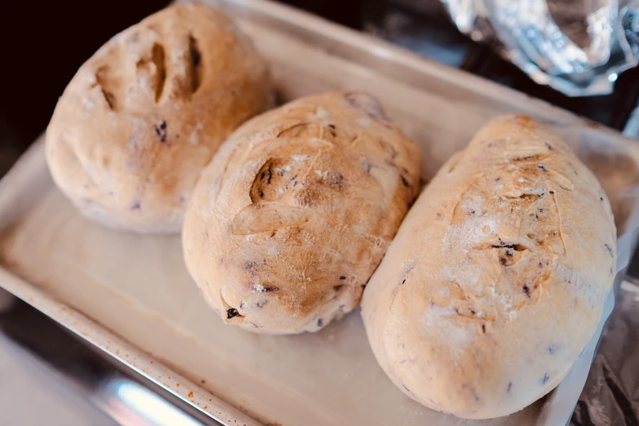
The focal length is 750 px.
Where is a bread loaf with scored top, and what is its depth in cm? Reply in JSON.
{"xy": [494, 274], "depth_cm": 49.2}
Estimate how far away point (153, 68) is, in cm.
62.8
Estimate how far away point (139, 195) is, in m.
0.621
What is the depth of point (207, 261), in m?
0.568
